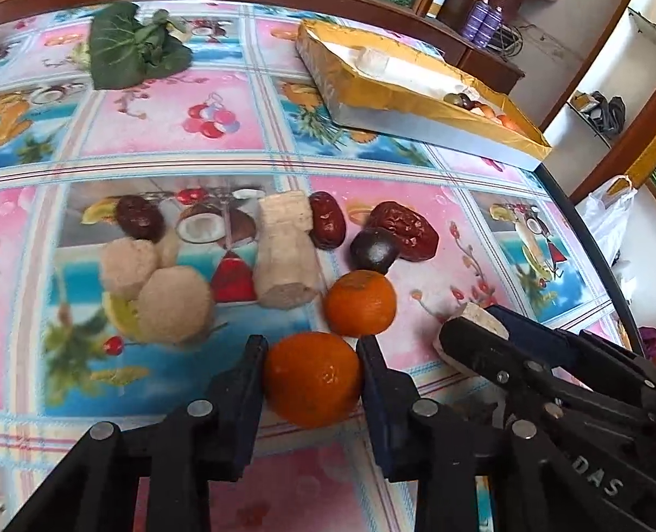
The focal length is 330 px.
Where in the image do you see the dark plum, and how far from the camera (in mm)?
(372,250), 165 mm

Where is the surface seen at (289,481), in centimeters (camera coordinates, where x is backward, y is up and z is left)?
(-11.0, -8.5, 1.4)

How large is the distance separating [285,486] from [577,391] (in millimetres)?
114

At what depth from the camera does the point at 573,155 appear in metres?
1.061

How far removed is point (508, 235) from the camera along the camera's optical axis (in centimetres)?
25.5

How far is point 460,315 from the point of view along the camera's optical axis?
0.494ft

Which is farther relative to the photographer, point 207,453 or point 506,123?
point 506,123

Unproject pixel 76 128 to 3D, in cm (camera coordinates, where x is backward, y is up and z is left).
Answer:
(-16.9, 9.5, 17.5)

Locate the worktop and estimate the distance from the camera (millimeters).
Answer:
(444, 218), 232 millimeters

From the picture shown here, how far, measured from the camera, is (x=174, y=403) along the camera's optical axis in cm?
11.3

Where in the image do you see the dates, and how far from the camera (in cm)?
(403, 229), 17.9 cm

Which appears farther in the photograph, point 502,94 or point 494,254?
point 502,94

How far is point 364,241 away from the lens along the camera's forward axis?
167 mm

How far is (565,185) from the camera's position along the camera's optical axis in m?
1.126

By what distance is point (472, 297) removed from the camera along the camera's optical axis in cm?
19.9

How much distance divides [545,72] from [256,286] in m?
1.721

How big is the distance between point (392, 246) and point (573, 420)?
0.393 feet

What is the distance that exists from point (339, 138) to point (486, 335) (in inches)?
7.23

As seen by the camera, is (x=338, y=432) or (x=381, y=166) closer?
(x=338, y=432)

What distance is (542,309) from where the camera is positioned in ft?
0.719
